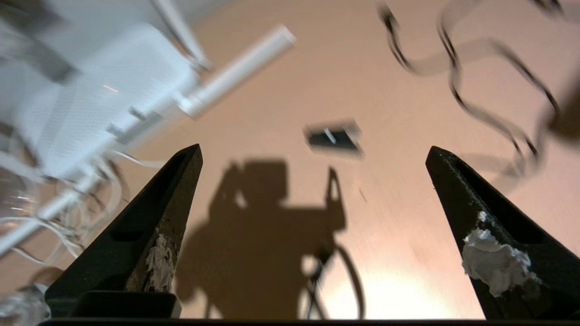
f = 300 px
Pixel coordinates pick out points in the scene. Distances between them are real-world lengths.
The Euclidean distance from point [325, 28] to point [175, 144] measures 25.9 cm.
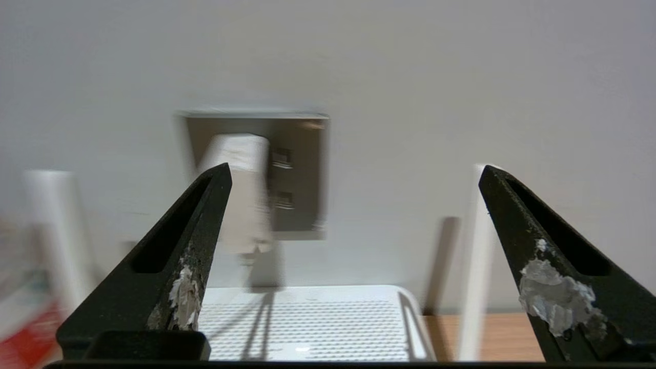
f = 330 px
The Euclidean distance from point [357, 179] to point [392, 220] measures 5.2 cm.
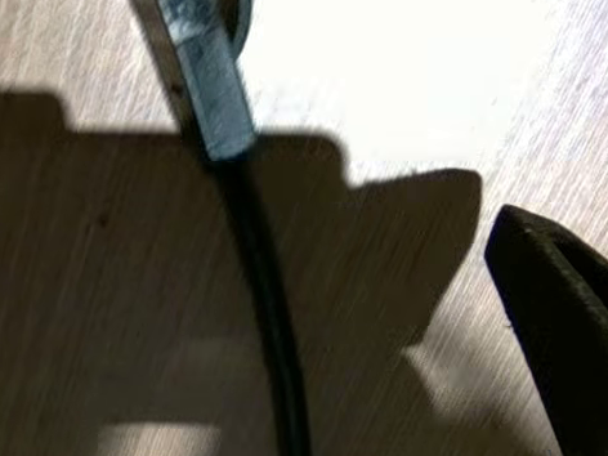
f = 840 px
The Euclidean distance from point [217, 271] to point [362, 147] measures 3.2 cm.
